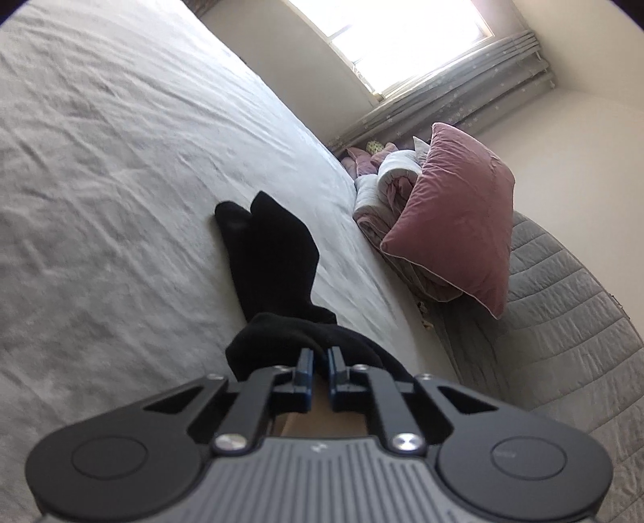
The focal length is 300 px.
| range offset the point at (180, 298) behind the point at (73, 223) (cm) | 5.8 |
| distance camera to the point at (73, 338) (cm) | 12.4 |
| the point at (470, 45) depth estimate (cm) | 165.3 |
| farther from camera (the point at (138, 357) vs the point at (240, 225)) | point at (240, 225) |
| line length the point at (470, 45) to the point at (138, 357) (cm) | 285.0 |
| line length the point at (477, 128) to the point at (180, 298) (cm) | 262.5 |
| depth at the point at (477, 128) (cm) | 199.7 |
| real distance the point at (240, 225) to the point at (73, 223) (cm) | 17.7 |
